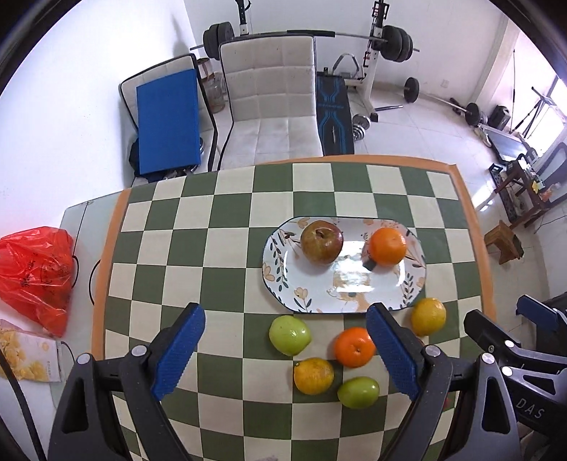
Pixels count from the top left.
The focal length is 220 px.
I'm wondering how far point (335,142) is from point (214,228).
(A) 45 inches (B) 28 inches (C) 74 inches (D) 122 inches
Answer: (A) 45 inches
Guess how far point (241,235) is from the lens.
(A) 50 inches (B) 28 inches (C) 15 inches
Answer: (C) 15 inches
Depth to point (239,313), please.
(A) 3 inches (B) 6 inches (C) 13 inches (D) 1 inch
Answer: (C) 13 inches
